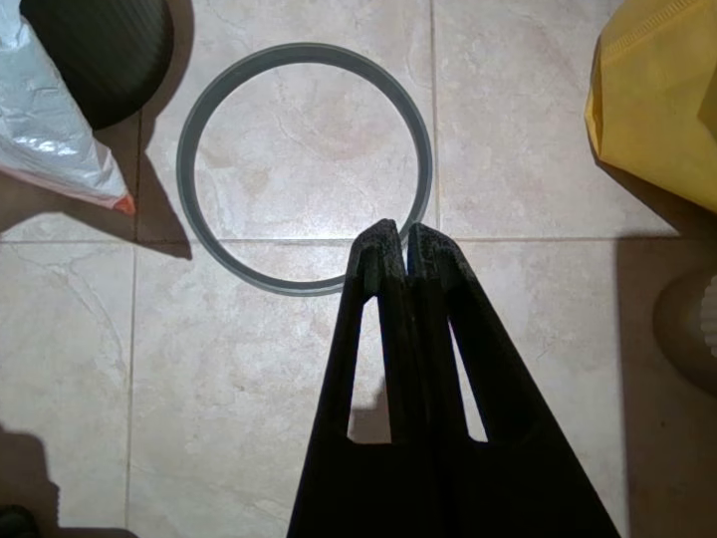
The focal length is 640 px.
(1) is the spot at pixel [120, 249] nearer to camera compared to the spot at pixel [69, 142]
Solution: no
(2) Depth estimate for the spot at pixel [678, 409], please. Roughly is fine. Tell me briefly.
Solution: It's 63 centimeters away.
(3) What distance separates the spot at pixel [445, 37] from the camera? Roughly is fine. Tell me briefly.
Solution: The camera is 67 centimeters from the spot at pixel [445, 37].
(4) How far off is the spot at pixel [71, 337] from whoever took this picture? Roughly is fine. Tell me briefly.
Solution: Around 64 centimeters.
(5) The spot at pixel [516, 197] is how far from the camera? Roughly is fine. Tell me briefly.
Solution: It's about 65 centimeters away.
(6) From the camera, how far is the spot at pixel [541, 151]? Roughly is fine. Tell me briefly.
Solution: It's 65 centimeters away.
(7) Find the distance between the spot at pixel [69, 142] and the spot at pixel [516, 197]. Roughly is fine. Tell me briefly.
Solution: Looks like 42 centimeters.
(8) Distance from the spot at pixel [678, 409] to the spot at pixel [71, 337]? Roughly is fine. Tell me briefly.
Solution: Around 60 centimeters.
